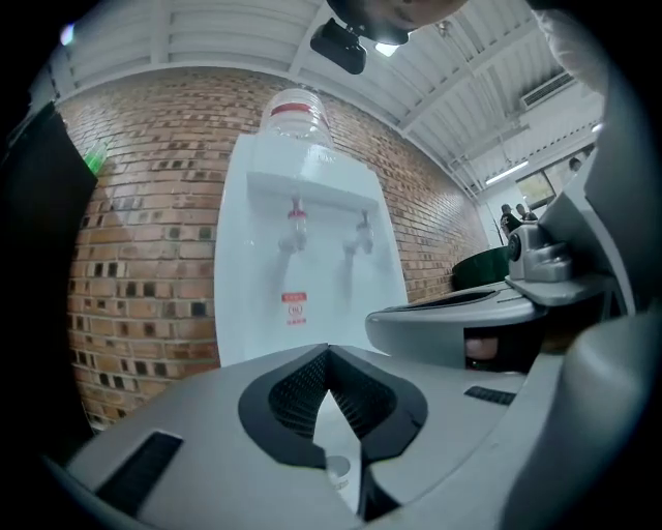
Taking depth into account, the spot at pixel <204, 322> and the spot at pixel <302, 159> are 49 cm apart.
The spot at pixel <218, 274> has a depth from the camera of 14 cm.
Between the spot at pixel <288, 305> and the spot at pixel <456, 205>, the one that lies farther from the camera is the spot at pixel <456, 205>.
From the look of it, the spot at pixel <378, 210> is 29 cm from the camera.
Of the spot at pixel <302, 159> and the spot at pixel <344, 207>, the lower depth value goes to the spot at pixel <302, 159>.
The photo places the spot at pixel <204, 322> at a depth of 36 cm.
